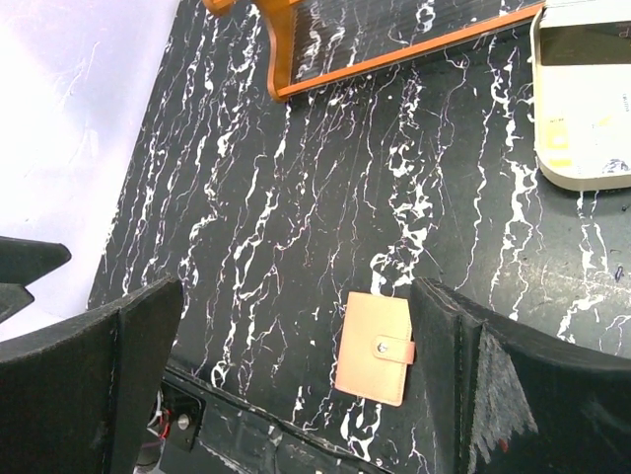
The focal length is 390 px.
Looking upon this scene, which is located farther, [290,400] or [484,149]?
[290,400]

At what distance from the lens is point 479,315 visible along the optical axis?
0.101 m

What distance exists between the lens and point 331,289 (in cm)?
46.3

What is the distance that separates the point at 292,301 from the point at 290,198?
13.9 centimetres

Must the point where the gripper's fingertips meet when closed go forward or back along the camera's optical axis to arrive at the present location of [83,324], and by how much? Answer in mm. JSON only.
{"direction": "back", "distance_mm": 52}

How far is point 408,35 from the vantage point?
0.490 metres

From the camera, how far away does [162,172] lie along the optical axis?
2.309 feet

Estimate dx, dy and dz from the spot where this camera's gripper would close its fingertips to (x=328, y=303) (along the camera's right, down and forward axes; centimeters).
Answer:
(2.3, 5.8, 31.1)

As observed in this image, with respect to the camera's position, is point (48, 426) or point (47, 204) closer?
point (48, 426)

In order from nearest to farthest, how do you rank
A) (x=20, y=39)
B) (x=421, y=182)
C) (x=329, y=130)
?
(x=421, y=182)
(x=329, y=130)
(x=20, y=39)

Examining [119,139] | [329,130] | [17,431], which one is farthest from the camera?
[119,139]

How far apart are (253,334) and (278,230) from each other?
141 millimetres

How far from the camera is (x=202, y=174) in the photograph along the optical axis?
0.641 metres

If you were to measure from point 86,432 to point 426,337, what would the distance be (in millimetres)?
99

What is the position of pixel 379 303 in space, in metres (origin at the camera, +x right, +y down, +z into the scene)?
(0.066, 0.066, 0.409)

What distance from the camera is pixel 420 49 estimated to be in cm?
45.1

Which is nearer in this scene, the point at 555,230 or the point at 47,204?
the point at 555,230

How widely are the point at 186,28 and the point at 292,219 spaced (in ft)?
1.736

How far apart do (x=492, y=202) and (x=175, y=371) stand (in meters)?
0.480

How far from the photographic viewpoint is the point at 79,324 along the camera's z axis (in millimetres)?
97

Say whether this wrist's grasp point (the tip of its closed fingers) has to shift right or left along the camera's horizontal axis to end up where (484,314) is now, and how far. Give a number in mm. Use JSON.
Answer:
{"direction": "right", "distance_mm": 53}

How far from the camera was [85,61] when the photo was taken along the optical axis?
70.3cm

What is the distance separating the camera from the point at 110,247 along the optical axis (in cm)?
73.4

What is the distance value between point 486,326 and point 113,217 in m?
0.801

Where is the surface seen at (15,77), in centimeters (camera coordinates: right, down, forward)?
(-48.9, -26.5, 62.4)

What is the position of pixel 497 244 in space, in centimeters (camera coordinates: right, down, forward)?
(17.8, 0.4, 37.8)

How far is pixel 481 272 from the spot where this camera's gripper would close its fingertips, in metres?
0.287
